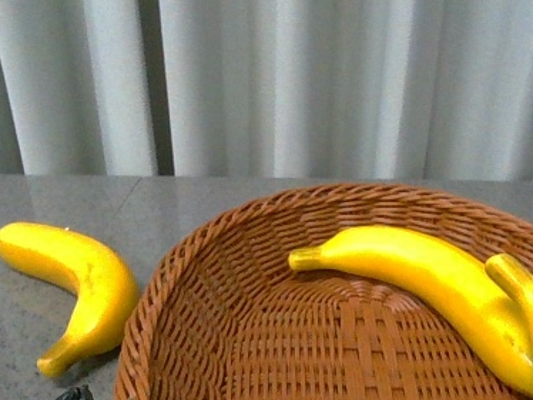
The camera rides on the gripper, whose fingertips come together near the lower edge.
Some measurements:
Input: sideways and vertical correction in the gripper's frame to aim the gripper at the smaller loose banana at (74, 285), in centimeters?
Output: 13.7 cm left, 13.3 cm down
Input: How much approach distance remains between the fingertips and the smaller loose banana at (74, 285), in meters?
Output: 0.254 m
